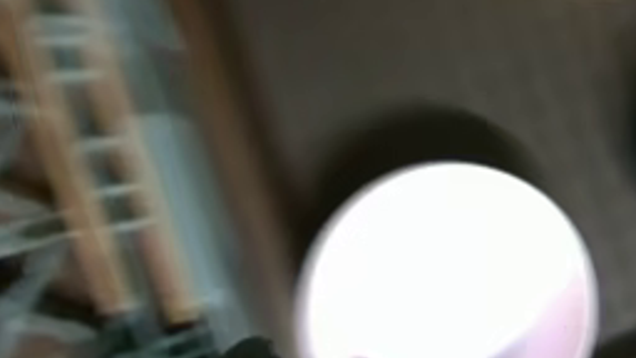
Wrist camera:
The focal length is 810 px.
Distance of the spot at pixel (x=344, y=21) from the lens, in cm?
37.4 centimetres.
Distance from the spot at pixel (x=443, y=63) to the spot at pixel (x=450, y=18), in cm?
2.2 centimetres.
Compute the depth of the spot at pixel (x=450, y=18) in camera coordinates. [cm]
37.5 centimetres.
